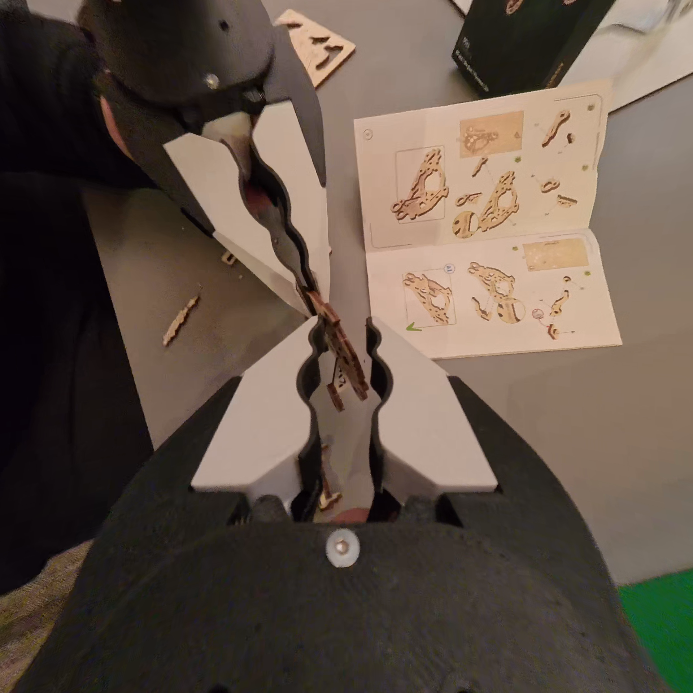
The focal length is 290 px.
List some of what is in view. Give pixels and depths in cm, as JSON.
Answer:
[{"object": "open instruction booklet", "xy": [487, 225], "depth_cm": 21.5}, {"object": "punched wooden sheet", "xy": [318, 48], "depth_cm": 27.7}, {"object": "grey table", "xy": [570, 433], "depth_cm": 18.7}, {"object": "loose wooden strip", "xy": [180, 320], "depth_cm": 22.8}, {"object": "black box", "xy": [525, 45], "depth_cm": 19.9}]

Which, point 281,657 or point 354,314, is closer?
point 281,657

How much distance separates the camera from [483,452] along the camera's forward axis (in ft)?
0.231

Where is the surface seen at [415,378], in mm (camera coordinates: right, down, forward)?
(22, 10, 93)

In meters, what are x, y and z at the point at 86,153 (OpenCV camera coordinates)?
(-0.190, -0.141, 0.213)

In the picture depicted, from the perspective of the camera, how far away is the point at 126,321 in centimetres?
23.7

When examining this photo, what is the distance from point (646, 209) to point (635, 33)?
0.544 feet

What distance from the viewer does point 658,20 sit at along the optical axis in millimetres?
235

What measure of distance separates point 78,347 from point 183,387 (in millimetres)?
129

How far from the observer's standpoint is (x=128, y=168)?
0.222 meters

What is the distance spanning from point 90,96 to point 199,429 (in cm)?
24.6

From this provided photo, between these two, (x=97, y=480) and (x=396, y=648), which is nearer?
(x=396, y=648)

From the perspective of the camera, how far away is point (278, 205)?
0.177 m

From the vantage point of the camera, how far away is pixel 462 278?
21.4 cm

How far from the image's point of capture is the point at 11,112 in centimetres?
19.1

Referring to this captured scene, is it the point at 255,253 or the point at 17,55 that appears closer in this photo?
the point at 255,253

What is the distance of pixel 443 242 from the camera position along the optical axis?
0.730 feet

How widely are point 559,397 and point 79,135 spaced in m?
0.373
